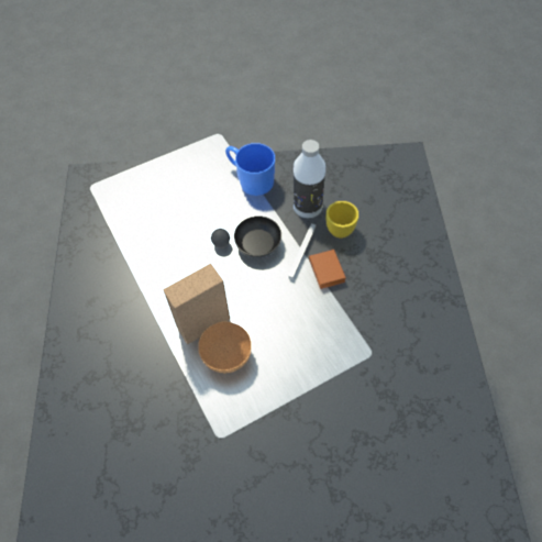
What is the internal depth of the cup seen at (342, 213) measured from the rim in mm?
49 millimetres.
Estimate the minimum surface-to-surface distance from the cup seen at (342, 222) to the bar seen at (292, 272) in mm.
22 millimetres.
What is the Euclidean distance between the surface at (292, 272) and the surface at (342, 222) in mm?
156 millimetres.
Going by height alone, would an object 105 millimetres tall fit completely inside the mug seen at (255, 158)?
Nope.
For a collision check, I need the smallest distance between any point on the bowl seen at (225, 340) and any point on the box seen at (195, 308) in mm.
10 millimetres.
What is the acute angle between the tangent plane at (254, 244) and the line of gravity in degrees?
90°.
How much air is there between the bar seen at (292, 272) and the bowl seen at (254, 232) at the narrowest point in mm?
38 millimetres.
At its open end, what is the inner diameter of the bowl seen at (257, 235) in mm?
91 millimetres.
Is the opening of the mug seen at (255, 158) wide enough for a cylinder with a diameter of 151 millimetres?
Nope.
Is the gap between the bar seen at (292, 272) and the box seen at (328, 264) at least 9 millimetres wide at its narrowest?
Yep.
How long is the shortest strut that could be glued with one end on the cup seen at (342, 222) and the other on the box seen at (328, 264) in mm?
32 millimetres.
